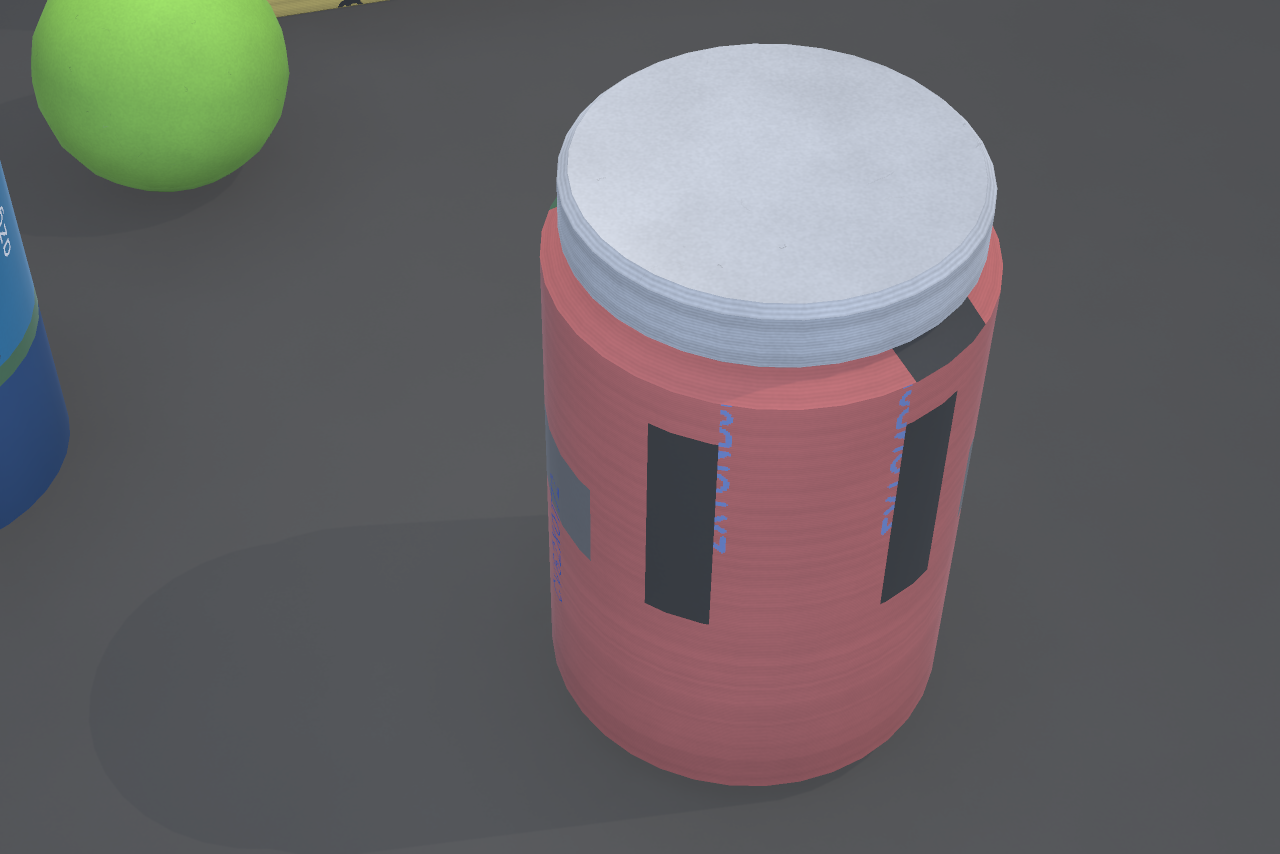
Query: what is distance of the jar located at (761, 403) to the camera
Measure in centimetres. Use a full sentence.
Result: The jar located at (761, 403) is at a depth of 35.3 centimetres.
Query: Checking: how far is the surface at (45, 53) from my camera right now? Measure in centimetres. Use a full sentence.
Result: The picture puts the surface at (45, 53) at a depth of 54.8 centimetres.
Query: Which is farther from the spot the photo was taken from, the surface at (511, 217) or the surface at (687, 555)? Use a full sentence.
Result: For the surface at (511, 217) versus the surface at (687, 555), the deeper object is the surface at (511, 217).
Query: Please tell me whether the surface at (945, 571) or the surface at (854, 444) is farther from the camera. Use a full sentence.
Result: Ranking the surface at (945, 571) and the surface at (854, 444) by depth, the farther comes out as the surface at (945, 571).
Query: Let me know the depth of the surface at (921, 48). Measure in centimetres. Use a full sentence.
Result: The z-distance from the camera to the surface at (921, 48) is 63.9 centimetres.
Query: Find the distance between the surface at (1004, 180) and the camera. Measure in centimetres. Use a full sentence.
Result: The surface at (1004, 180) appears at a camera distance of 59.2 centimetres.
